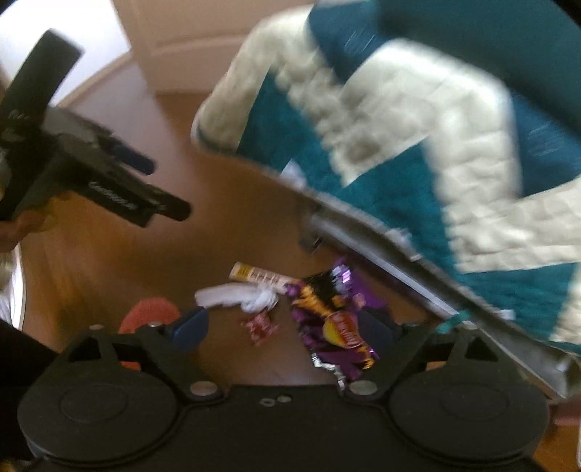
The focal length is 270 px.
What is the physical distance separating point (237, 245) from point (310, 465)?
0.495 m

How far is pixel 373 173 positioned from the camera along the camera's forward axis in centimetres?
21.0

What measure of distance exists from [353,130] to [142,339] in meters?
0.193

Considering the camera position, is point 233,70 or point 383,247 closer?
point 233,70

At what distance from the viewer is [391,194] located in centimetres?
20.7

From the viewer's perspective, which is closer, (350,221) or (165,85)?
(350,221)

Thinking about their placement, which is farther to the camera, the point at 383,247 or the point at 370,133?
the point at 383,247

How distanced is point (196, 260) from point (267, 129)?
1.112 ft

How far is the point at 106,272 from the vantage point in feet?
1.737

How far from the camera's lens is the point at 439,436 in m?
0.036

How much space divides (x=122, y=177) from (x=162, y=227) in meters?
0.441

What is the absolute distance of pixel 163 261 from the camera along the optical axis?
52.2 centimetres

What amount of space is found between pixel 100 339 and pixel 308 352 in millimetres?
376

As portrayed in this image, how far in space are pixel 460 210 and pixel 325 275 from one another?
31.4 cm

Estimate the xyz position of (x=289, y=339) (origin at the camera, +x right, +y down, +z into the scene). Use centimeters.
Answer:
(0.4, 15.0, 42.2)

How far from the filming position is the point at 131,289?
502 mm

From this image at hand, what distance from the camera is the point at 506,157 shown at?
0.111 metres

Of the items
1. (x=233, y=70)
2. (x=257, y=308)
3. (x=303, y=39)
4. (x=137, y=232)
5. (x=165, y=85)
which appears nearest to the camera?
(x=303, y=39)

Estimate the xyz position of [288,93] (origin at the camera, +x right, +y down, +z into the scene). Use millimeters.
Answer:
(1, -132, 205)

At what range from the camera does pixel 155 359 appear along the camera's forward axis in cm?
6.7

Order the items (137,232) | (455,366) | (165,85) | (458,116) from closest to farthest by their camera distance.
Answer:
(455,366), (458,116), (137,232), (165,85)

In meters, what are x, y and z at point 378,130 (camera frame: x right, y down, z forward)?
(0.064, -0.082, 0.171)

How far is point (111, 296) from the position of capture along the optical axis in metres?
0.499
